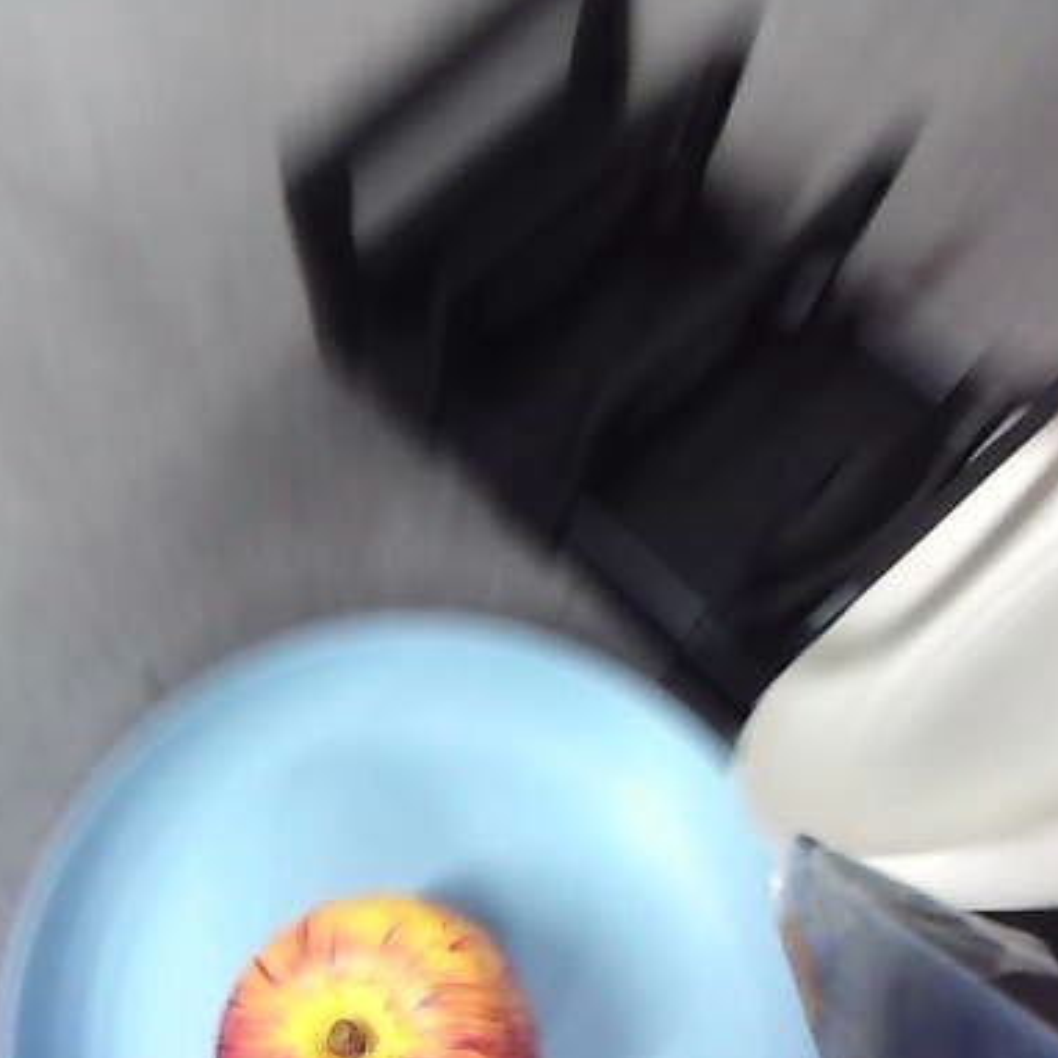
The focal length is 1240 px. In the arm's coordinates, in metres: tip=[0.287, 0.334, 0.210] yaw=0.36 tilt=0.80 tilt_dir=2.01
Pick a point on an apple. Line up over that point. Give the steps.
Apple: pixel (372, 1051)
Spot straight below the gripper: (403, 1017)
Offset right in the picture ≈ -0.007 m
Offset up in the picture ≈ -0.006 m
Picture right, in the arm's axes = (cos(yaw), sin(yaw)) = (cos(0.36), sin(0.36)) = (0.936, 0.352)
Picture up, in the arm's axes = (-sin(yaw), cos(yaw)) = (-0.352, 0.936)
Move = offset right · picture right + offset up · picture up = -0.007 · (0.936, 0.352) + (-0.006) · (-0.352, 0.936) = (-0.004, -0.008) m
Goal = tip + move = (0.287, 0.334) + (-0.004, -0.008) = (0.283, 0.326) m
Distance to move = √((-0.004)² + (-0.008)²) = 0.009 m
Lined up before moving (within 0.02 m)? 0.009 < 0.02, so yes
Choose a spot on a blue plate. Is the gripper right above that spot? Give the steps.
Blue plate: pixel (167, 882)
Spot straight below the gripper: (403, 1017)
Offset right in the picture ≈ -0.064 m
Offset up in the picture ≈ 0.041 m
Picture right, in the arm's axes = (cos(yaw), sin(yaw)) = (cos(0.36), sin(0.36)) = (0.936, 0.352)
Picture up, in the arm's axes = (-sin(yaw), cos(yaw)) = (-0.352, 0.936)
Move = offset right · picture right + offset up · picture up = -0.064 · (0.936, 0.352) + 0.041 · (-0.352, 0.936) = (-0.074, 0.016) m
Goal = tip + move = (0.287, 0.334) + (-0.074, 0.016) = (0.213, 0.350) m
Distance to move = √((-0.074)² + 0.016²) = 0.076 m
Lined up (within 0.02 m)? 0.076 ≥ 0.02, so no
